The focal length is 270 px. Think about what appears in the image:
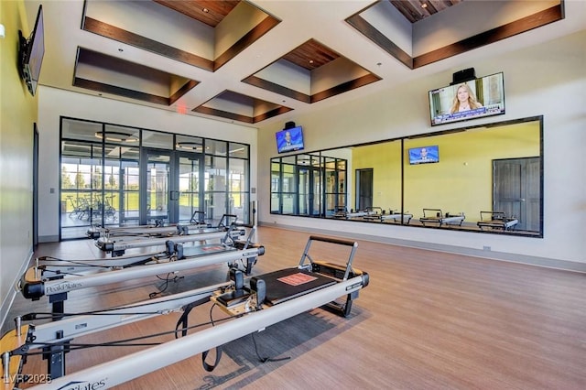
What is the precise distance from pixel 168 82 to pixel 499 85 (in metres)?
7.96

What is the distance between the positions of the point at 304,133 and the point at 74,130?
637cm

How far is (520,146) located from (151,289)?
349 inches

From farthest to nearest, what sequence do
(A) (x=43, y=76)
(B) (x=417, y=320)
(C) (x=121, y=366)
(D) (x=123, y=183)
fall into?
(D) (x=123, y=183) → (A) (x=43, y=76) → (B) (x=417, y=320) → (C) (x=121, y=366)

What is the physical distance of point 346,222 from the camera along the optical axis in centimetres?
766

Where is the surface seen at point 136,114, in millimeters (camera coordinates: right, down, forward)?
(-4572, -2346, 7965)

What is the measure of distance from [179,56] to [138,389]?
18.0 feet

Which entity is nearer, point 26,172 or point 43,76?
point 26,172

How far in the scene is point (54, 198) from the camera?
6.74 m

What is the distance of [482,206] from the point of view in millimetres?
8336

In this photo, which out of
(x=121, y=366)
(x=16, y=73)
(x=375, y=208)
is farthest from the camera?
(x=375, y=208)

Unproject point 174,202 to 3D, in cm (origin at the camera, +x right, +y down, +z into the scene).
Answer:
(-380, 25, 872)

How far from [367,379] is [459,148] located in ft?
29.4

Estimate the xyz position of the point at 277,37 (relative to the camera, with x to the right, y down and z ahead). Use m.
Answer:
(-0.26, -2.68, 4.62)

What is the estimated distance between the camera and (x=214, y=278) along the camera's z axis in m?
3.89

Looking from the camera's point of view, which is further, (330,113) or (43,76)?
(330,113)

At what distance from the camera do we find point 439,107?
573 cm

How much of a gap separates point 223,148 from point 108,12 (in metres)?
5.66

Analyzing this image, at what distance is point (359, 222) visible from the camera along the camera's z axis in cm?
734

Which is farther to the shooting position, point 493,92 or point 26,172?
point 493,92

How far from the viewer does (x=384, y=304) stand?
2982 mm

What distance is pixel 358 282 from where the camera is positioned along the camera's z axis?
2.64 meters

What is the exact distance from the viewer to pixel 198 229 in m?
5.83
